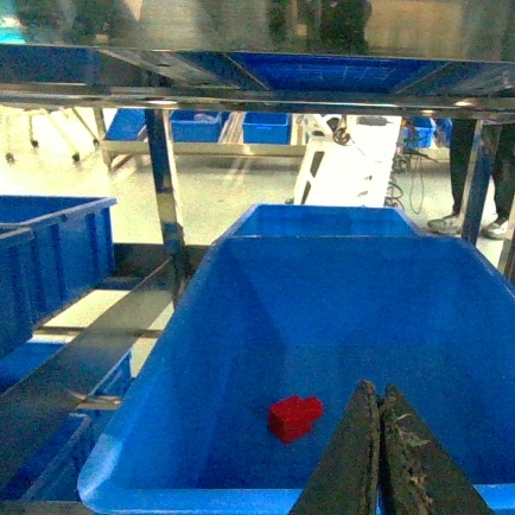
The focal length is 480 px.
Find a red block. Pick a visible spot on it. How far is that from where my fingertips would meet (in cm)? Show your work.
Where the fingertips would meet: pixel (367, 404), depth ≈ 10.1 cm
Red block: pixel (293, 418), depth ≈ 49.8 cm
Ahead = object depth - fingertip depth = 49.8 - 10.1 = 39.7 cm
Right of the fingertips ≈ -4.2 cm
Down from the fingertips ≈ 10.5 cm
Straight-line distance = √(ahead² + right² + down²) = √(39.7² + (-4.2)² + 10.5²) = 41.3 cm
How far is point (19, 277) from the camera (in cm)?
69.8
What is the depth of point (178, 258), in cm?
105.5
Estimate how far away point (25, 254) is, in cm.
71.7
